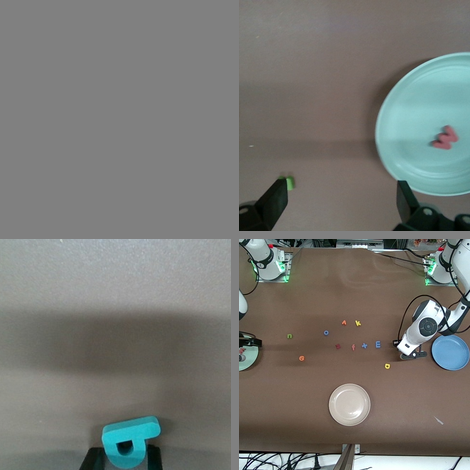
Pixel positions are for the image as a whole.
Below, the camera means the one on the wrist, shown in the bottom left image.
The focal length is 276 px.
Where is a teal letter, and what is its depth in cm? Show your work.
Pixel: (130, 440)
Edges: (128, 420), (137, 465)
Apparent size = √((137 − 128)² + (465 − 420)²) = 46 px
Actual size ≈ 2.5 cm
Depth = focal length × actual size ÷ apparent size = 276 × 2.5 ÷ 46 = 15.0 cm
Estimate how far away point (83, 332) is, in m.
0.135
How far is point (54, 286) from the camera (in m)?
0.128
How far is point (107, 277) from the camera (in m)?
0.128
